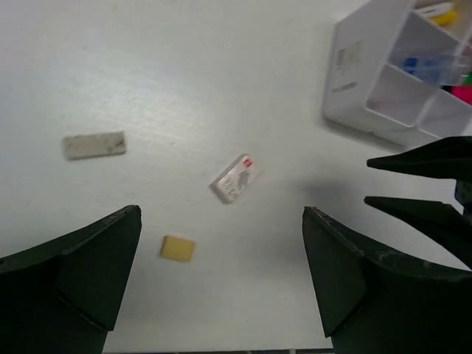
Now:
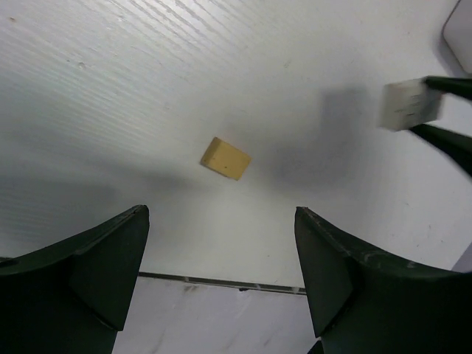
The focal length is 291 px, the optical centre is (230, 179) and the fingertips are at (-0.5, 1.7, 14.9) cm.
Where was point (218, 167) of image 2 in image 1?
[172, 256]
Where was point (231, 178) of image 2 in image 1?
[183, 261]
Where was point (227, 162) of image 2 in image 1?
[177, 250]
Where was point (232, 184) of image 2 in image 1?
[186, 265]
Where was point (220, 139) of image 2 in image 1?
[169, 236]
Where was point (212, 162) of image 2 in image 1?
[166, 253]
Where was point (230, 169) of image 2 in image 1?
[181, 254]
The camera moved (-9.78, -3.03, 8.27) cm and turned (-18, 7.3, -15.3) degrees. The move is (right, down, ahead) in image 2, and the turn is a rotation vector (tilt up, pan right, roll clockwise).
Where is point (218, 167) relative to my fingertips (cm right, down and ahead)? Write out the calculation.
Match in image 1: (172, 256)
Lens distortion: small
With the camera's turn undone = (172, 256) rotated by (18, -7.3, 15.3) degrees = (128, 142)
Disparity in x = 128 - 218 = -90 px
Pixels from centre = 128 - 230 = -102 px
Depth = (focal length · move right - pixels from centre · move ahead) / disparity = (291 · (-9.78) - (-102) · 8.27) / (-90) = (-2845.98 - (-843.54)) / (-90) = -2002.44 / (-90) = 22.2 cm
Right of the camera = (x - centre x) · depth / focal length = (218 - 230) · 22.2 / 291 = -0.9 cm
Down from the camera = (y - centre y) · depth / focal length = (167 - 179) · 22.2 / 291 = -0.9 cm
From the fingertips = (right, down, depth) - fingertips = (-0.9, -0.9, 22.2) - (-0.5, 1.7, 14.9) = (-0.4, -2.6, 7.3) cm
Between the fingers? no
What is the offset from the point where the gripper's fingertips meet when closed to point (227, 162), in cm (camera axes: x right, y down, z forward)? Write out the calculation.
Match in image 1: (177, 250)
Lens distortion: small
With the camera's turn undone = (177, 250) rotated by (18, -7.3, 15.3) degrees = (134, 137)
Disparity in x = 134 - 227 = -93 px
Pixels from centre = 134 - 230 = -96 px
Depth = (focal length · move right - pixels from centre · move ahead) / disparity = (291 · (-9.78) - (-96) · 8.27) / (-93) = (-2845.98 - (-793.92)) / (-93) = -2052.06 / (-93) = 22.1 cm
Right of the camera = (x - centre x) · depth / focal length = (227 - 230) · 22.1 / 291 = -0.2 cm
Down from the camera = (y - centre y) · depth / focal length = (162 - 179) · 22.1 / 291 = -1.3 cm
From the fingertips = (right, down, depth) - fingertips = (-0.2, -1.3, 22.1) - (-0.5, 1.7, 14.9) = (0.3, -3.0, 7.2) cm
Between the fingers? no
